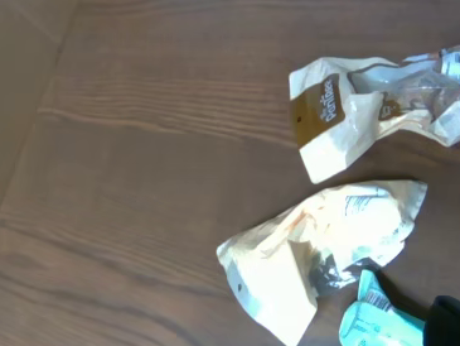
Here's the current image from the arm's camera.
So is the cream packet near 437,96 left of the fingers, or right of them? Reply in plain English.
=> Right, I think.
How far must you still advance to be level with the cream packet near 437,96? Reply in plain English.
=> Still 12.0 inches.
